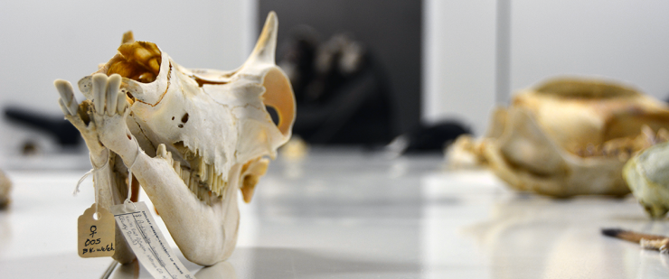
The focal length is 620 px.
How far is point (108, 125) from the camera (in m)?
0.325
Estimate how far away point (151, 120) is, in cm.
38.7
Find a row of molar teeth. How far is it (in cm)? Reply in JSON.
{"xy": [197, 176], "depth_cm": 41.0}
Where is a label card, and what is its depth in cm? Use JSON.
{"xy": [96, 233], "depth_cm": 37.0}
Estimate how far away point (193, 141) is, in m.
0.405
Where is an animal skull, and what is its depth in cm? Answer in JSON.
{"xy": [183, 135], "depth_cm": 40.2}
